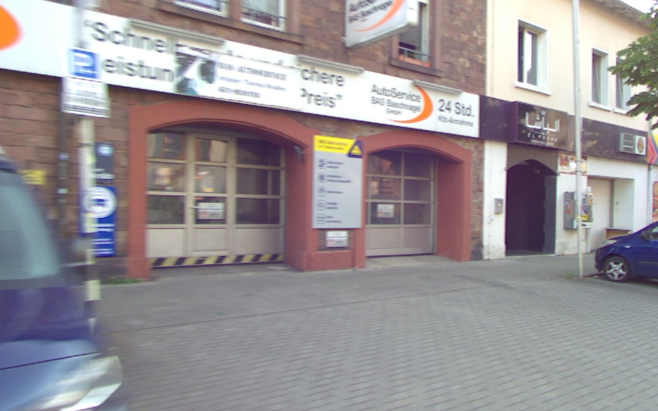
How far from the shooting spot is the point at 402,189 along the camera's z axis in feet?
52.5

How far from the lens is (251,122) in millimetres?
10064

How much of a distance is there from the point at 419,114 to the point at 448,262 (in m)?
3.29

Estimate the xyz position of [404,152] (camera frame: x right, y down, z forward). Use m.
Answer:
(1.88, -1.26, 13.61)

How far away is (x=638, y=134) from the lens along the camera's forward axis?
58.7ft

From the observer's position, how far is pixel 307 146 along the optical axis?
10745 millimetres

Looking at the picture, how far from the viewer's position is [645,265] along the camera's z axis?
1096 centimetres

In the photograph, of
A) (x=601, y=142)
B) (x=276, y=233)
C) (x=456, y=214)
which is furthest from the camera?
(x=601, y=142)

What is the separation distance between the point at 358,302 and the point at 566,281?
4.90 m

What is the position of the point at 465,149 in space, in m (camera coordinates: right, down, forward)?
(3.30, -1.31, 13.35)

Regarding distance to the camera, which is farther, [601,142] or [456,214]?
[601,142]

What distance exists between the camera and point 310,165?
1076 cm

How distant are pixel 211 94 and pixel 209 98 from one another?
0.21m

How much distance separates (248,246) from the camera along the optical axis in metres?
11.2

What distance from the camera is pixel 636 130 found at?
58.1 feet

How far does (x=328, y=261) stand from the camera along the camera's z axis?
10967 millimetres

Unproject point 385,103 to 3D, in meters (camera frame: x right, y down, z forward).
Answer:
(1.19, -2.05, 11.60)

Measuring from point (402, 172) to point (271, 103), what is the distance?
22.3ft

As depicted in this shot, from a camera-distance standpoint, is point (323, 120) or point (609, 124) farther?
point (609, 124)

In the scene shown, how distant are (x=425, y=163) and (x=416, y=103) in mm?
2988

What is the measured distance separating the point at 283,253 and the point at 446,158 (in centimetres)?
502

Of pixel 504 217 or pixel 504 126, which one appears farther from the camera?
pixel 504 217

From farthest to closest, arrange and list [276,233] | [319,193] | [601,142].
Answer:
1. [601,142]
2. [276,233]
3. [319,193]
